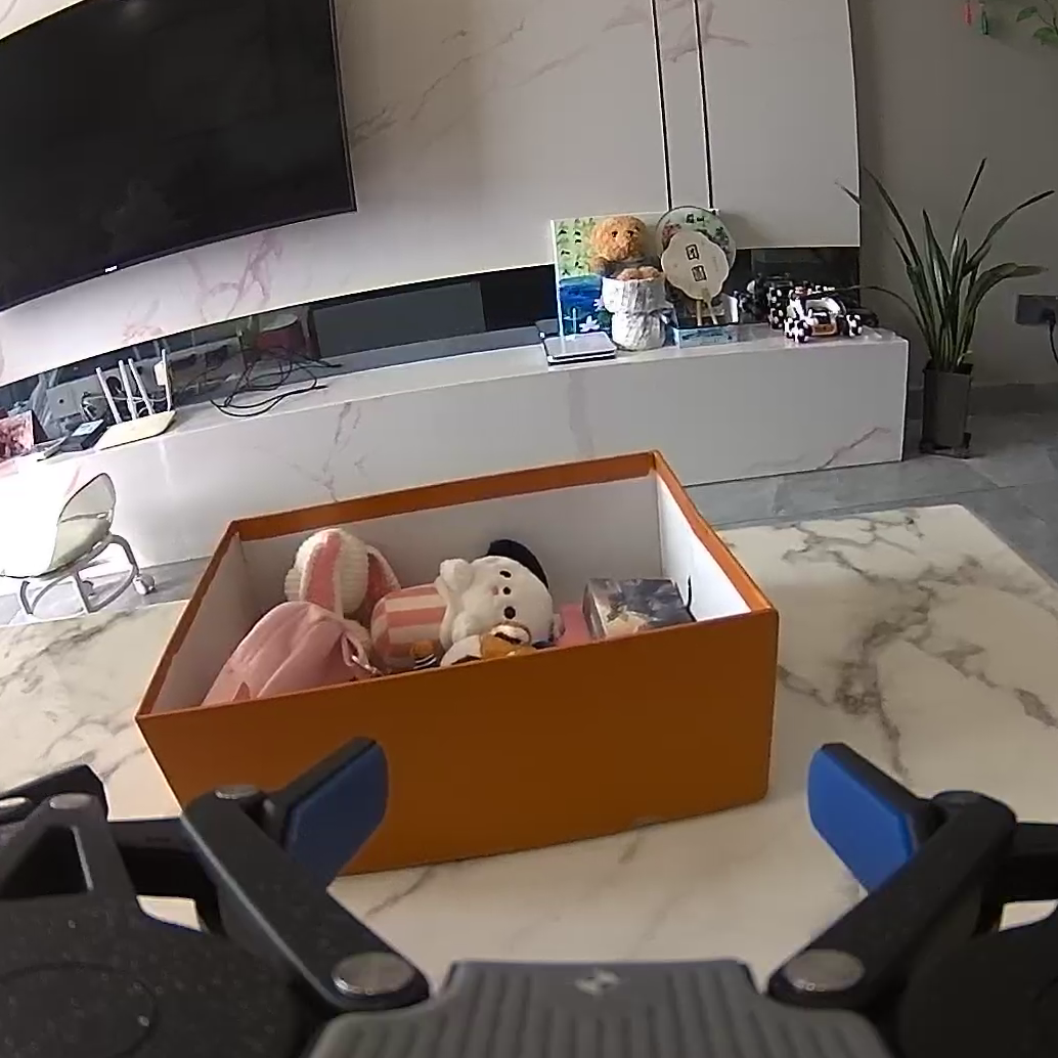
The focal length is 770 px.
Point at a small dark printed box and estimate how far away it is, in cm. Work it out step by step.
Pixel: (633, 601)
Edges: (584, 612), (679, 593)
Apparent size = √((679 - 584)² + (612 - 593)²) = 97 px
Actual size ≈ 6.1 cm
Distance = focal length · actual size / apparent size = 770 · 6.1 / 97 = 48.4 cm
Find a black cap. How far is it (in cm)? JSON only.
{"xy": [522, 556], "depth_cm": 49.4}
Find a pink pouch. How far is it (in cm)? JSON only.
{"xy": [288, 651], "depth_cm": 36.1}
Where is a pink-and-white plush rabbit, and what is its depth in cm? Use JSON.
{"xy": [338, 571], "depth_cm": 44.1}
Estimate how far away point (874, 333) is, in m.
1.629
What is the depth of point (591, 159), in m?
1.545
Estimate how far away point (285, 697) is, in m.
0.296
